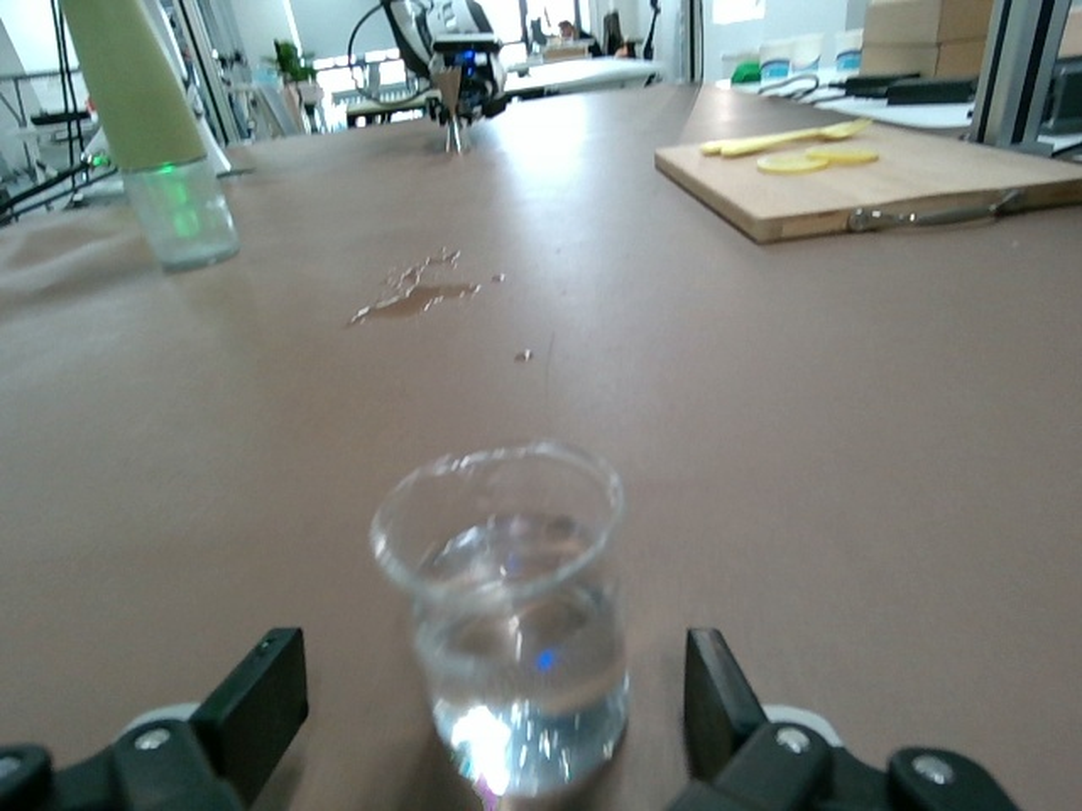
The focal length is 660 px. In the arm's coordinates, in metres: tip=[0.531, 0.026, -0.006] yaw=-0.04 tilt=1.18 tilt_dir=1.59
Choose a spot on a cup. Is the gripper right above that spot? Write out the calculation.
Cup: pixel (494, 539)
Where the gripper would land: (504, 656)
Offset right in the picture ~ -0.006 m
Offset up in the picture ~ 0.046 m
Picture right, in the arm's axes = (cos(yaw), sin(yaw)) = (cos(-0.04), sin(-0.04)) = (0.999, -0.040)
Picture up, in the arm's axes = (-sin(yaw), cos(yaw)) = (0.040, 0.999)
Move = offset right * picture right + offset up * picture up = -0.006 * (0.999, -0.040) + 0.046 * (0.040, 0.999) = (-0.004, 0.046) m
New position = tip + move = (0.531, 0.026) + (-0.004, 0.046) = (0.527, 0.072) m
Distance to move = sqrt((-0.004)**2 + 0.046**2) = 0.046 m
Lined up (within 0.02 m)? 0.046 >= 0.02, so no
